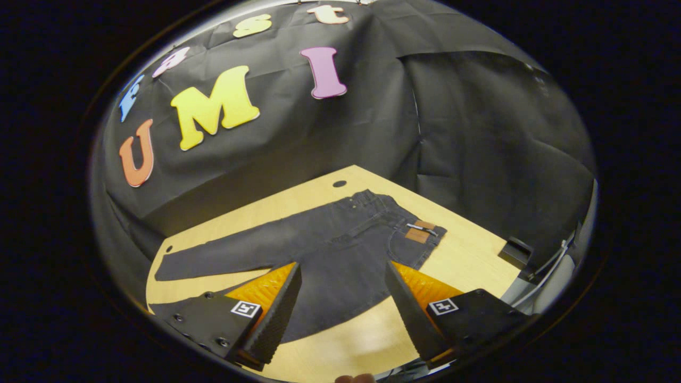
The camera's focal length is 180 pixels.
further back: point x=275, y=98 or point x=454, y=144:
Point x=454, y=144
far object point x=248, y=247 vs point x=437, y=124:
Point x=437, y=124
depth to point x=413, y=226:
31.6 centimeters
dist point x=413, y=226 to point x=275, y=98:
64.4 centimeters
